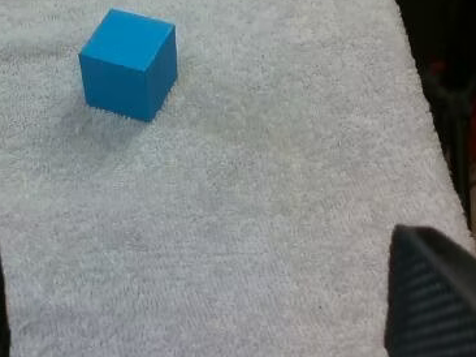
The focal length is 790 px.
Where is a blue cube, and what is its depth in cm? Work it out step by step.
Location: (128, 57)
Endpoints: (114, 111), (142, 16)
Span in pixels = sqrt((142 - 114)^2 + (111 - 16)^2) = 99 px
Real span: about 5.5 cm
Distance = focal length * real span / span in pixels = 790 * 5.5 / 99 = 43.9 cm
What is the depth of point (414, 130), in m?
0.425
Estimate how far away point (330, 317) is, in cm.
35.3
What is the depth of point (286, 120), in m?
0.434
